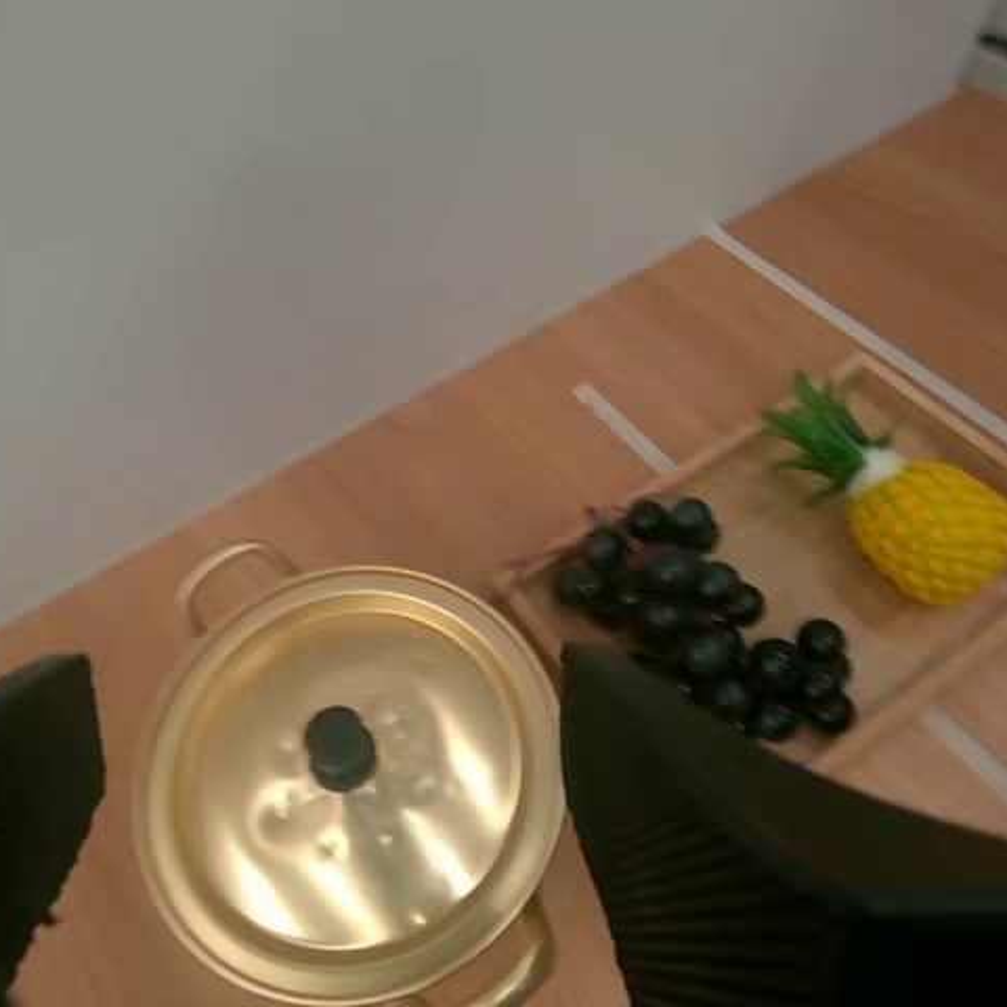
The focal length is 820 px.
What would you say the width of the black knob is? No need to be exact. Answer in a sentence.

From the image, the width of the black knob is estimated at 2 cm.

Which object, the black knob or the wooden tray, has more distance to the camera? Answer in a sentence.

Of the black knob and the wooden tray, the one sitting further away is the wooden tray.

